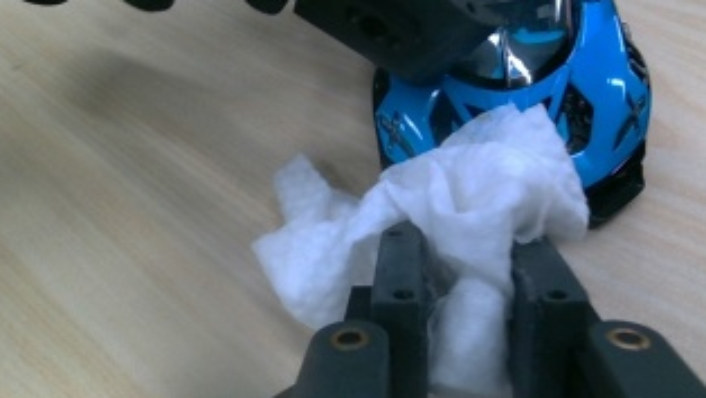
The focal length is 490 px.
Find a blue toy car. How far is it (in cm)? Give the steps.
Pixel: (558, 59)
Edge pixels: (374, 94), (650, 94)
Size in the image = 650 - 374 = 276 px
True size ≈ 6.6 cm
Depth = focal length · true size / size in the image = 490 · 6.6 / 276 = 11.7 cm
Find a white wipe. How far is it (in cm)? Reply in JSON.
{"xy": [489, 192], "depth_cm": 8.5}
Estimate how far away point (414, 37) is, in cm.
10.1
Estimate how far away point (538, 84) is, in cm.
11.8
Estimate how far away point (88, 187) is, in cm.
14.5
